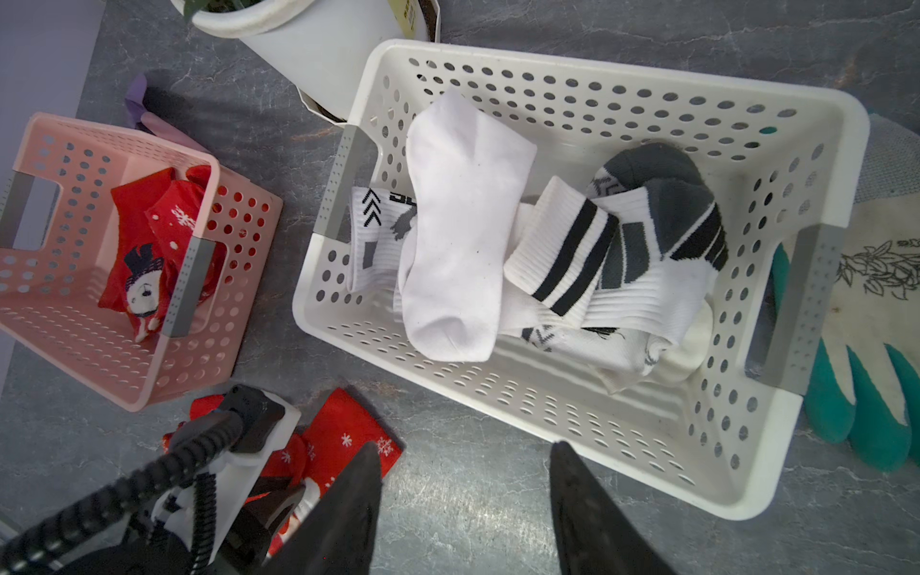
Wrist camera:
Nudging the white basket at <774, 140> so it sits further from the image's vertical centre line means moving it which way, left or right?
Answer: right
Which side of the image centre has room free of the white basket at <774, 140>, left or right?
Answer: left
